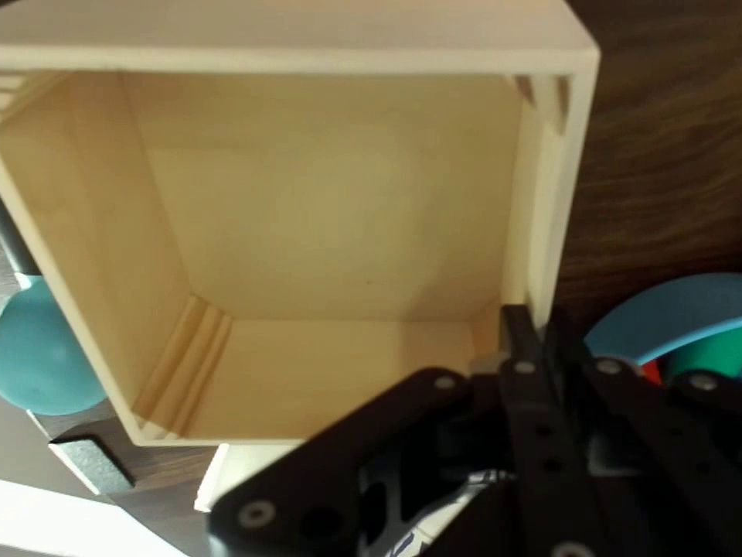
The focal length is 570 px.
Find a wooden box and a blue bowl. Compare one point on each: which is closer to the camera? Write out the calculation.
Wooden box: pixel (281, 167), depth ~ 19.7 cm
Blue bowl: pixel (697, 306), depth ~ 22.8 cm
Compare the depths: 19.7 < 22.8
Closer: wooden box
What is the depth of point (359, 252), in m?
0.220
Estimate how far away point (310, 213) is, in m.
0.209
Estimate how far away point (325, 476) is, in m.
0.092
